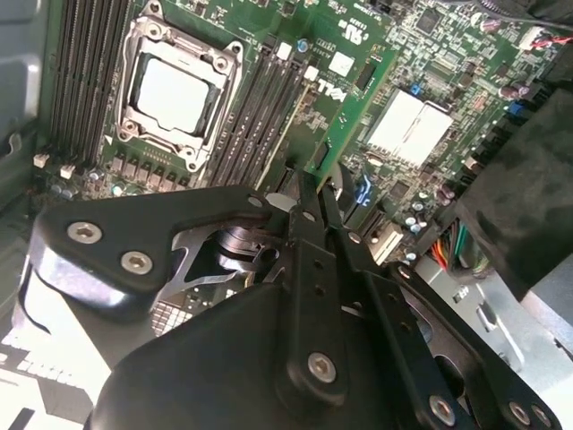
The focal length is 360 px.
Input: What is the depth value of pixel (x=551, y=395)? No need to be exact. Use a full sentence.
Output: Pixel (x=551, y=395) appears at a camera distance of 17 centimetres.
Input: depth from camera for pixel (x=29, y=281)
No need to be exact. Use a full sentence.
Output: The distance from the camera to pixel (x=29, y=281) is 7 centimetres.
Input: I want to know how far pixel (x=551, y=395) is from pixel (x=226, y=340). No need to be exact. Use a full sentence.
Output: The distance from pixel (x=551, y=395) to pixel (x=226, y=340) is 19 centimetres.
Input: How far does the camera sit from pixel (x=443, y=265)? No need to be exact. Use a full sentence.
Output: The picture puts pixel (x=443, y=265) at a depth of 26 centimetres.
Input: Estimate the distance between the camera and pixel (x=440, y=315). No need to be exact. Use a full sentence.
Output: From the lens, pixel (x=440, y=315) is about 11 centimetres away.
